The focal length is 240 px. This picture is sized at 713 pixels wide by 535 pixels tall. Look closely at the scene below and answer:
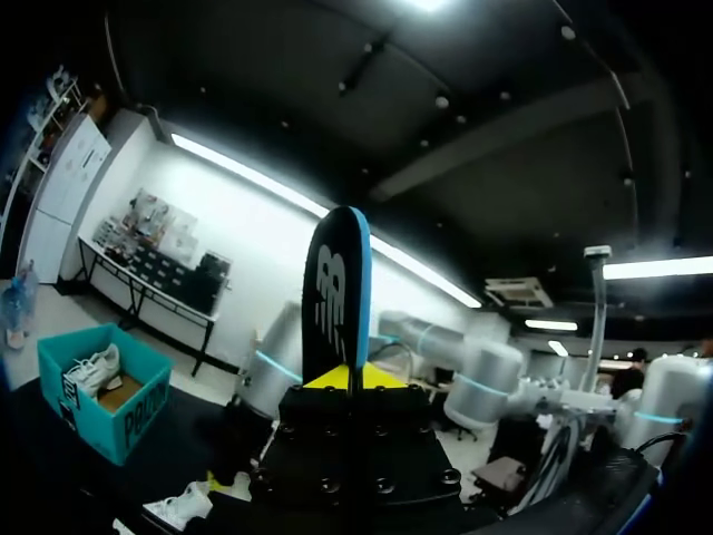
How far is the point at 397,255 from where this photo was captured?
3483mm

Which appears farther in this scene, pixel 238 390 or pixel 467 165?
pixel 467 165

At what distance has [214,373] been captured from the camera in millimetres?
2363

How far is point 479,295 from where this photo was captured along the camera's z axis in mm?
4121

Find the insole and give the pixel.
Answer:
(338,300)

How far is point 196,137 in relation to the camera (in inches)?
81.48

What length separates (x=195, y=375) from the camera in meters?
2.060

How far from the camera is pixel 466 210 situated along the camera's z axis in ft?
9.938

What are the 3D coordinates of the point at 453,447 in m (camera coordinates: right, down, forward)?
(1.421, 2.565, 2.558)

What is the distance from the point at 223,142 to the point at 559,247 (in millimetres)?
5091

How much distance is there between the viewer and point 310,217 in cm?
327.9

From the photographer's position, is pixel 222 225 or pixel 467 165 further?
pixel 222 225

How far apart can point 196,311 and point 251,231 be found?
1277 mm

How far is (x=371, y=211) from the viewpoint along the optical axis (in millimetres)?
3372

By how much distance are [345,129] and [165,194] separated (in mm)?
2565

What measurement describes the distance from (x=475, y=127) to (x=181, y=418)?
2.389 meters

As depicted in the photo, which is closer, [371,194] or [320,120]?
[320,120]

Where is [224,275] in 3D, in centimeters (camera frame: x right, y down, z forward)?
(-149.3, 2.6, 234.4)
